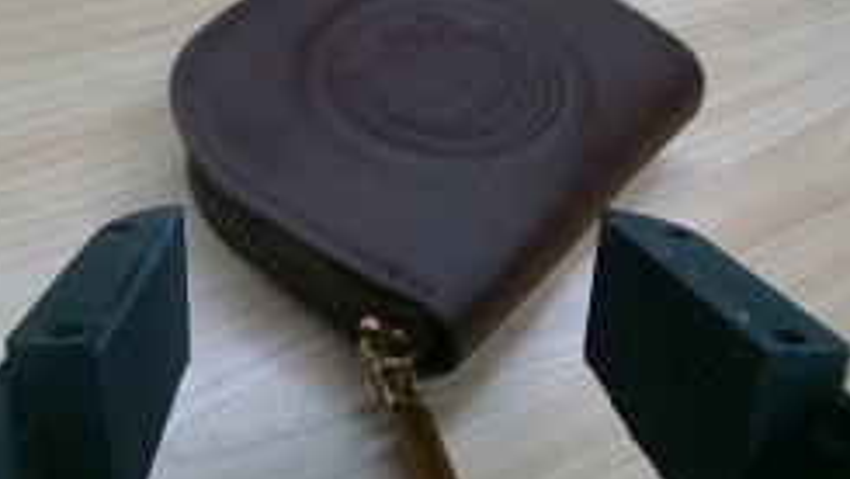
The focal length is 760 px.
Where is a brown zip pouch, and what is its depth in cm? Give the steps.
Location: (428, 98)
Edges: (219, 17), (557, 261)
Size in the image = sqrt((557 - 219)^2 + (261 - 17)^2) = 417 px
True size ≈ 8.6 cm
Distance = focal length * true size / size in the image = 760 * 8.6 / 417 = 15.7 cm
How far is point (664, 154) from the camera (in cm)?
18.7
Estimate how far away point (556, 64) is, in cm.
16.1
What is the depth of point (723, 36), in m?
0.220
